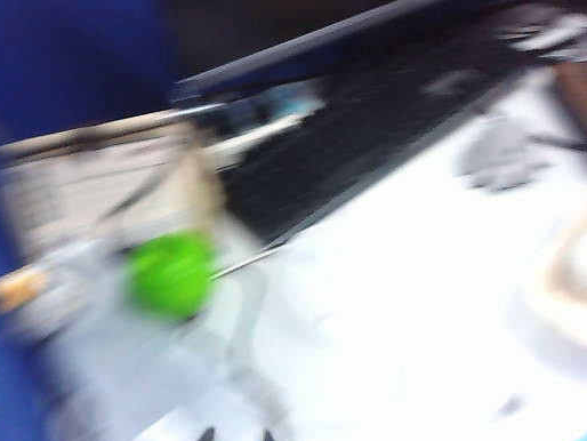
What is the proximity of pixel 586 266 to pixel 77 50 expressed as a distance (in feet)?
1.98

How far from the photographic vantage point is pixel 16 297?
0.44 metres

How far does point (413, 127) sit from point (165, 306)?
355mm

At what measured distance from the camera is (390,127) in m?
0.62

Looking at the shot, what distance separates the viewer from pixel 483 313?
0.47m

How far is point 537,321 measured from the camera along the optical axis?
458 millimetres

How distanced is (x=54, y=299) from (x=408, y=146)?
1.339 feet

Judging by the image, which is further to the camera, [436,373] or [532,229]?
[532,229]

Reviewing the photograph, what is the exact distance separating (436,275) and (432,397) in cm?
12.7

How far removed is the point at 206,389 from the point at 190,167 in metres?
0.22

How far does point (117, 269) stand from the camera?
50.7cm

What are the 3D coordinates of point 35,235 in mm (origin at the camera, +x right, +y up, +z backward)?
(-268, -16, -539)

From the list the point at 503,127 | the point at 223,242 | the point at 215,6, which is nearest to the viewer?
the point at 215,6

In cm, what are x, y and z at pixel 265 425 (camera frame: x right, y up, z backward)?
(-2.3, -16.8, -42.2)

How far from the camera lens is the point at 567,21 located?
0.81 meters

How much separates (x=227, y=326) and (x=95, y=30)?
1.322 feet

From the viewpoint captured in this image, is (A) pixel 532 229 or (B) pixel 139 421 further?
(A) pixel 532 229

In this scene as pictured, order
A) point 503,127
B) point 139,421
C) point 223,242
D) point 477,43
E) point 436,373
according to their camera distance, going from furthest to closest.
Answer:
point 477,43
point 503,127
point 223,242
point 436,373
point 139,421

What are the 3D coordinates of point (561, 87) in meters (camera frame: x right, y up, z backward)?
(0.326, 0.162, -0.641)

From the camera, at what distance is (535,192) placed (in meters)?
0.57

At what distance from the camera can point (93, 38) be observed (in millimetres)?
641

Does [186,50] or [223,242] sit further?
[223,242]

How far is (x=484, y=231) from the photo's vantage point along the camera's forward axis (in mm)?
540
